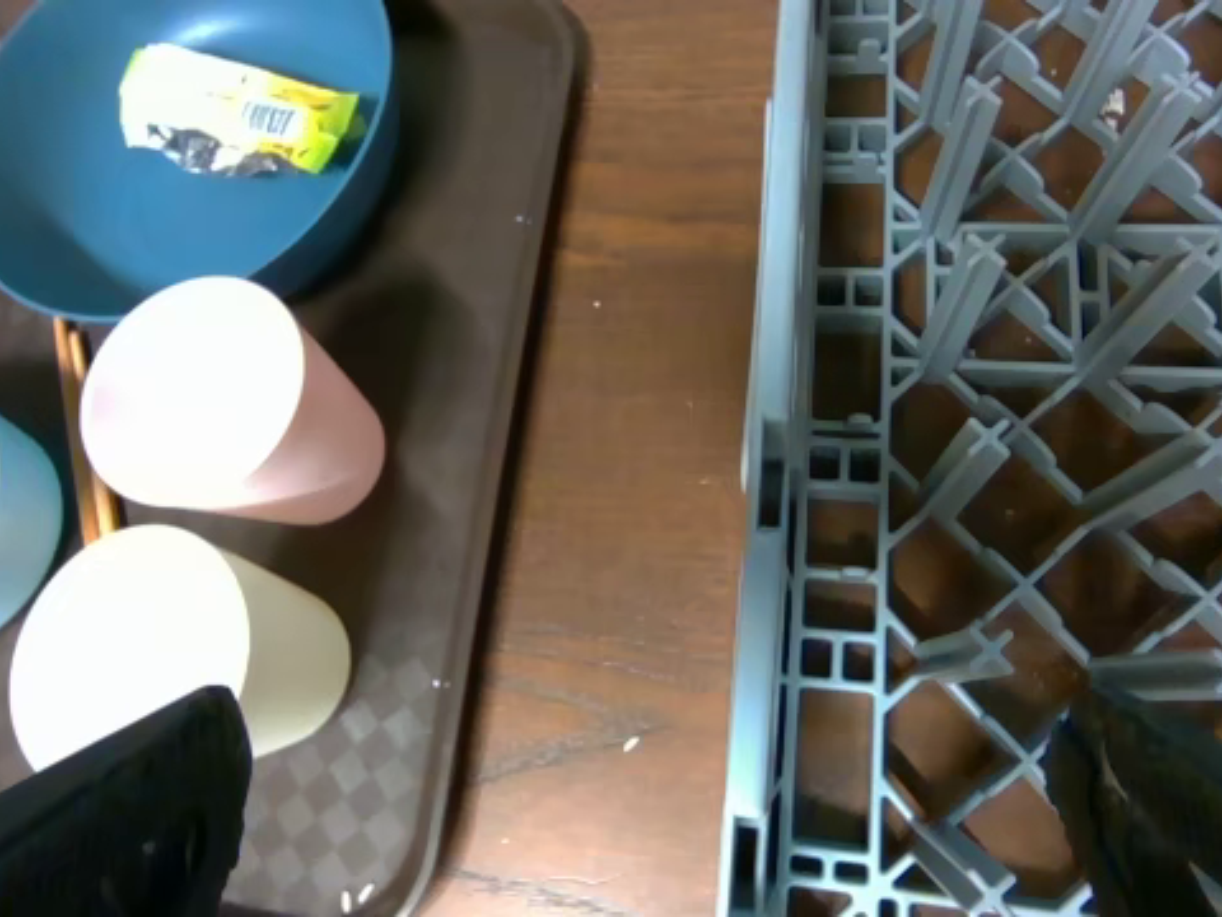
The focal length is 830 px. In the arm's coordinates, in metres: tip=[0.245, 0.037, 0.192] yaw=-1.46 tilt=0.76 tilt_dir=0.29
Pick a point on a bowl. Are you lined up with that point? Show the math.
Bowl: pixel (92, 225)
Where the gripper would land if lowered vertically: (736, 739)
Error right in the image ≈ -0.288 m
Error up in the image ≈ 0.223 m
Image right, in the arm's axes = (cos(yaw), sin(yaw)) = (cos(-1.46), sin(-1.46)) = (0.111, -0.994)
Image up, in the arm's axes = (-sin(yaw), cos(yaw)) = (0.994, 0.111)
Move = error right × image right + error up × image up = -0.288 × (0.111, -0.994) + 0.223 × (0.994, 0.111) = (0.190, 0.311) m
New position = tip + move = (0.245, 0.037) + (0.190, 0.311) = (0.435, 0.348) m
Length of the move = √(0.190² + 0.311²) = 0.364 m
Lined up (within 0.02 m)? 0.364 ≥ 0.02, so no
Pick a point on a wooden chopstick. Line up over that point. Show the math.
Wooden chopstick: pixel (92, 505)
Where the gripper would land if lowered vertically: (736, 739)
Error right in the image ≈ -0.266 m
Error up in the image ≈ 0.091 m
Image right, in the arm's axes = (cos(yaw), sin(yaw)) = (cos(-1.46), sin(-1.46)) = (0.111, -0.994)
Image up, in the arm's axes = (-sin(yaw), cos(yaw)) = (0.994, 0.111)
Move = error right × image right + error up × image up = -0.266 × (0.111, -0.994) + 0.091 × (0.994, 0.111) = (0.061, 0.275) m
New position = tip + move = (0.245, 0.037) + (0.061, 0.275) = (0.306, 0.312) m
Length of the move = √(0.061² + 0.275²) = 0.282 m
Lined up before the move (within 0.02 m)? 0.282 ≥ 0.02, so no
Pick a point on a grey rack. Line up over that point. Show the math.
Grey rack: pixel (1106, 347)
Where the gripper would land if lowered vertically: (736, 739)
Error right in the image ≈ 0.125 m
Error up in the image ≈ 0.121 m
Image right, in the arm's axes = (cos(yaw), sin(yaw)) = (cos(-1.46), sin(-1.46)) = (0.111, -0.994)
Image up, in the arm's axes = (-sin(yaw), cos(yaw)) = (0.994, 0.111)
Move = error right × image right + error up × image up = 0.125 × (0.111, -0.994) + 0.121 × (0.994, 0.111) = (0.134, -0.111) m
New position = tip + move = (0.245, 0.037) + (0.134, -0.111) = (0.379, -0.074) m
Length of the move = √(0.134² + (-0.111)²) = 0.174 m
Lined up before the move (within 0.02 m)? 0.174 ≥ 0.02, so no
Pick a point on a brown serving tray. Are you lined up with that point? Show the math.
Brown serving tray: pixel (421, 314)
Where the gripper would land if lowered vertically: (736, 739)
Error right in the image ≈ -0.127 m
Error up in the image ≈ 0.169 m
Image right, in the arm's axes = (cos(yaw), sin(yaw)) = (cos(-1.46), sin(-1.46)) = (0.111, -0.994)
Image up, in the arm's axes = (-sin(yaw), cos(yaw)) = (0.994, 0.111)
Move = error right × image right + error up × image up = -0.127 × (0.111, -0.994) + 0.169 × (0.994, 0.111) = (0.154, 0.145) m
New position = tip + move = (0.245, 0.037) + (0.154, 0.145) = (0.399, 0.182) m
Length of the move = √(0.154² + 0.145²) = 0.212 m
Lined up (within 0.02 m)? 0.212 ≥ 0.02, so no
